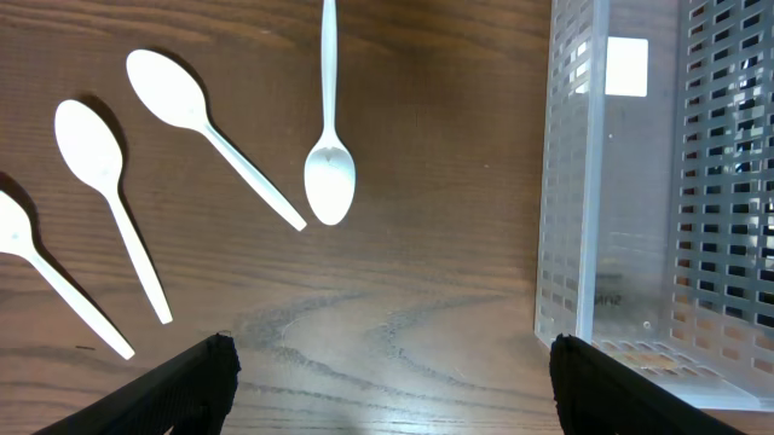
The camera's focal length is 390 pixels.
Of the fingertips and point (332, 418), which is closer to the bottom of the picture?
point (332, 418)
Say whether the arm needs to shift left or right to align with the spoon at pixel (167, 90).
left
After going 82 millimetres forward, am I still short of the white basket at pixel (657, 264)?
yes
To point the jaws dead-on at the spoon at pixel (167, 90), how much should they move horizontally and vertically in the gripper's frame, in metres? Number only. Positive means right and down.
-0.161, -0.032
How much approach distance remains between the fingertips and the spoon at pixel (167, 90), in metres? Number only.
0.223
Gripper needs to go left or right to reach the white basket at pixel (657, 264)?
right
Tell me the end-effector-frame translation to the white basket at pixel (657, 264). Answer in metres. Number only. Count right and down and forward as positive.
0.211, 0.095, 0.190
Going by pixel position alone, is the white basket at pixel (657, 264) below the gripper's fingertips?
no
